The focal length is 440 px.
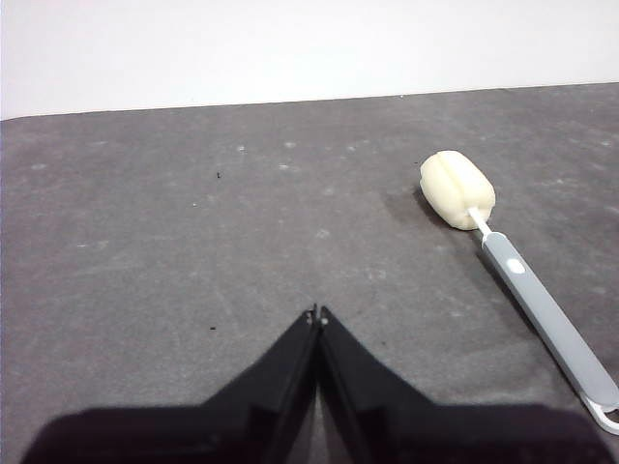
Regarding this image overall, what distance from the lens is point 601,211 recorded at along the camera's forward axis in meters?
0.43

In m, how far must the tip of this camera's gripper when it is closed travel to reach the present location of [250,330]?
0.17

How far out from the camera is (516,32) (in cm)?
76.2

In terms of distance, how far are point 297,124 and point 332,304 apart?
15.64 inches

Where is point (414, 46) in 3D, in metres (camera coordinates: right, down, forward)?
(0.164, -0.312, 0.740)

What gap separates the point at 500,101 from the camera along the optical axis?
0.74 metres

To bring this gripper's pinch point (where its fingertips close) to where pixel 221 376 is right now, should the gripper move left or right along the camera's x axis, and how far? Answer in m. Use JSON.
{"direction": "left", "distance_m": 0.056}

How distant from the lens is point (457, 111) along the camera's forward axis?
0.70 meters

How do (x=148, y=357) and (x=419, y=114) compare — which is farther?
(x=419, y=114)

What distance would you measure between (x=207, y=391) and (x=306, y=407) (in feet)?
0.53

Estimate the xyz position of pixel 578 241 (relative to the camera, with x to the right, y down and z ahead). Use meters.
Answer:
(0.229, 0.007, 0.386)

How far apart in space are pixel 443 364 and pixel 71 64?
67.2 cm

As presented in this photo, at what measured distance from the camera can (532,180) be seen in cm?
49.1

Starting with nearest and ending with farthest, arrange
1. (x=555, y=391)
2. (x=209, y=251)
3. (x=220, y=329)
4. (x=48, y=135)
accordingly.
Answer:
1. (x=555, y=391)
2. (x=220, y=329)
3. (x=209, y=251)
4. (x=48, y=135)

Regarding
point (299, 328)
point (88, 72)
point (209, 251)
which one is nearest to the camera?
point (299, 328)

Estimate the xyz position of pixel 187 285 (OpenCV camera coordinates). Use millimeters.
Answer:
(-98, 40, 332)

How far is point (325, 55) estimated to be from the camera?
719mm

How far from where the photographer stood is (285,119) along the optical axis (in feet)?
2.18

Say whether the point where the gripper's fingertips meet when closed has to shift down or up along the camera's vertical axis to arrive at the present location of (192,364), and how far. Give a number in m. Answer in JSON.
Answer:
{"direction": "down", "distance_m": 0.054}

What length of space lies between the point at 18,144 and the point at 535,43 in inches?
32.78

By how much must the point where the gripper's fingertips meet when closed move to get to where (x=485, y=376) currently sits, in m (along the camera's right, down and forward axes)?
(0.099, 0.058, 0.128)

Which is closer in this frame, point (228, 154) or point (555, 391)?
point (555, 391)

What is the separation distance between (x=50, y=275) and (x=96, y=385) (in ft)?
0.42

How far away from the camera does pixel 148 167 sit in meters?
0.52

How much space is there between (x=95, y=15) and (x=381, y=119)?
17.20 inches

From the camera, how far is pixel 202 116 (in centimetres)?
68.0

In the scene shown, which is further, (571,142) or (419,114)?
(419,114)
